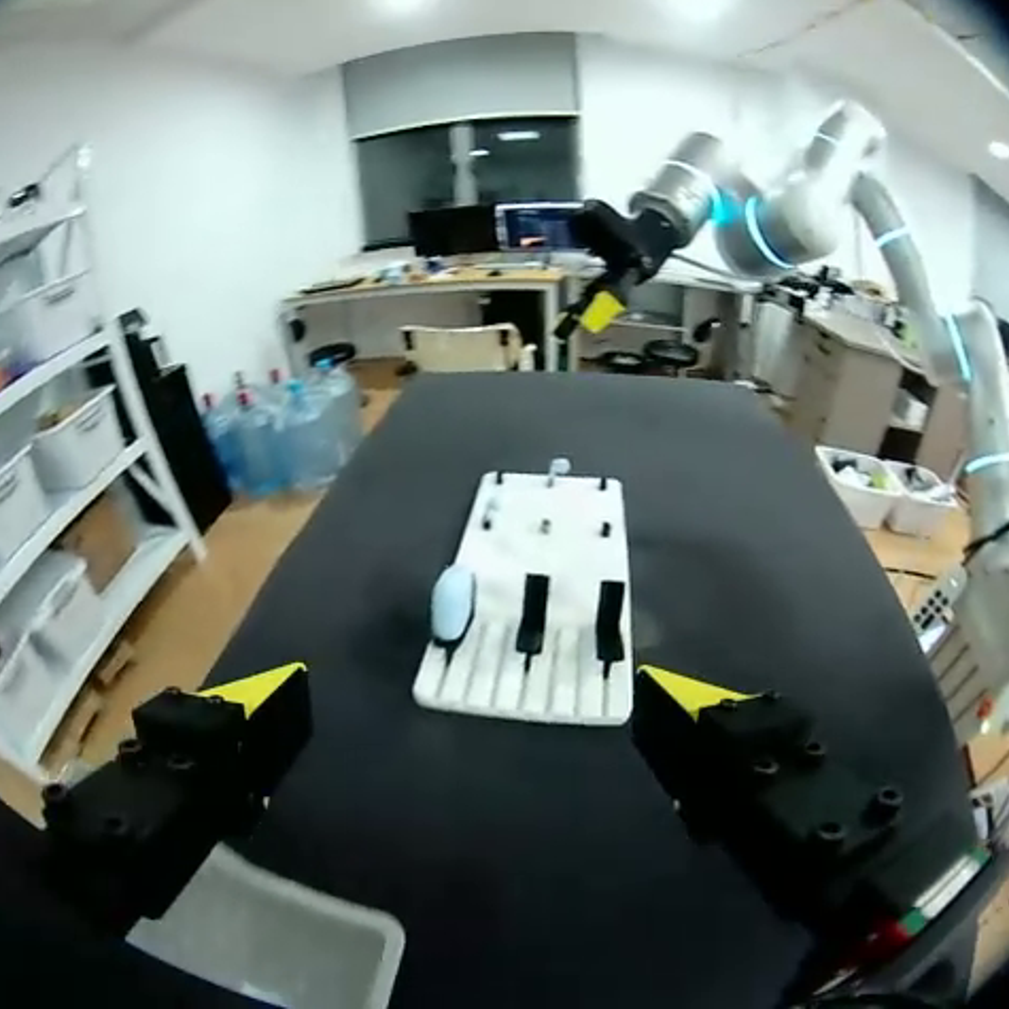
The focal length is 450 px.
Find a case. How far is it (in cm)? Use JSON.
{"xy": [453, 604], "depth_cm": 31.4}
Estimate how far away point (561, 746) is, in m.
0.267
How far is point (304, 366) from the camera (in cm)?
255.1
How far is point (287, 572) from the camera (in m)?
0.431
